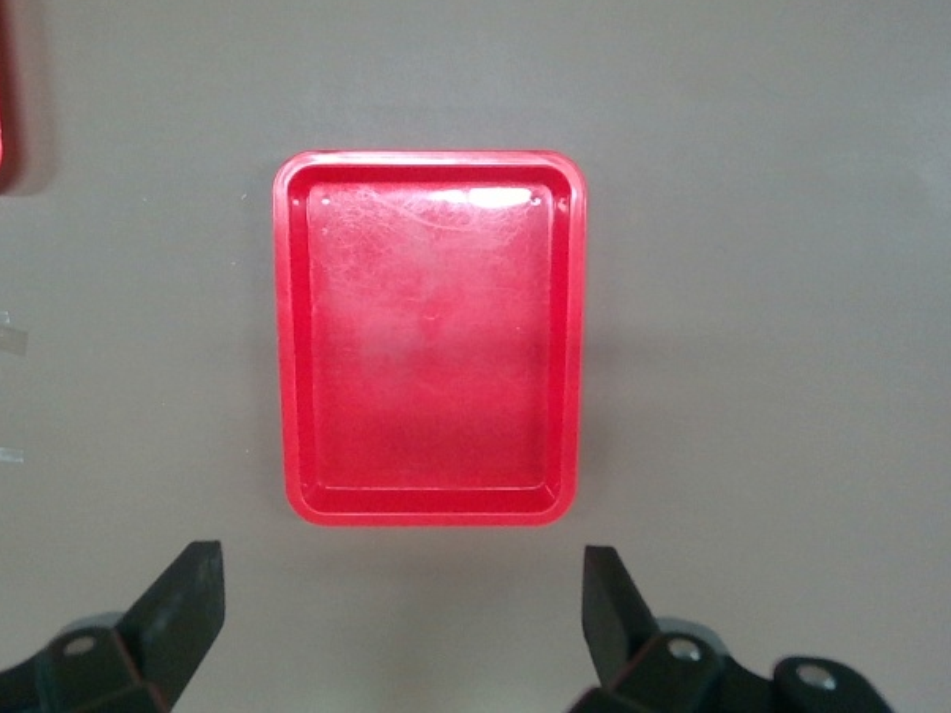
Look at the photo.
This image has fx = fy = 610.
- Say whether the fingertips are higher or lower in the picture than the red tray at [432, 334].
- lower
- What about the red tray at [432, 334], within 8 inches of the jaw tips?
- no
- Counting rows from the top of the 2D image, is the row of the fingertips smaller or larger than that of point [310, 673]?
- smaller
